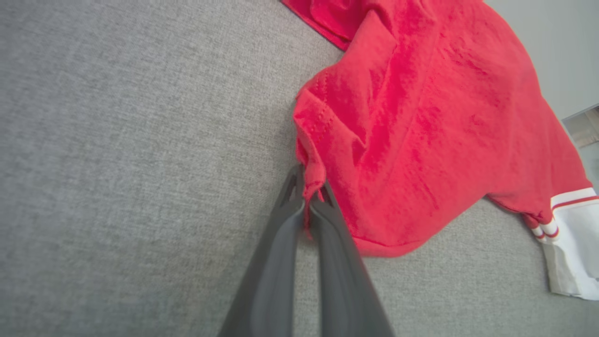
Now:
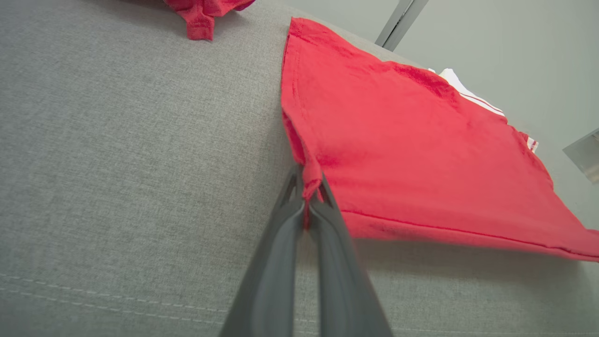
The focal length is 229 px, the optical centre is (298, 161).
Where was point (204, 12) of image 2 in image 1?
out of view
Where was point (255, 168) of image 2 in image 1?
[44, 206]
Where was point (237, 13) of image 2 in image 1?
out of view
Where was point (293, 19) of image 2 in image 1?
out of view
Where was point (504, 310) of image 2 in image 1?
out of view
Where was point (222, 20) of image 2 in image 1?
out of view
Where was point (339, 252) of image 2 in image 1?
on the gripper
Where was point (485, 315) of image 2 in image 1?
out of view
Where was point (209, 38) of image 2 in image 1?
out of view
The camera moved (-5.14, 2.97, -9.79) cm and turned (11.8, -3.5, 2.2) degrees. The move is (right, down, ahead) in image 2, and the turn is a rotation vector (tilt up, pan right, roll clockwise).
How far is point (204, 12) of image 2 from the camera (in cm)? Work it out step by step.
Match in image 1: out of view, so can't triangulate
Depth by eye ≈ 21.7 cm
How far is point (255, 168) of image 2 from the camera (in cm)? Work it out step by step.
Match in image 1: (44, 206)
Lens distortion: too large to triangulate
Depth by eye ≈ 17.4 cm
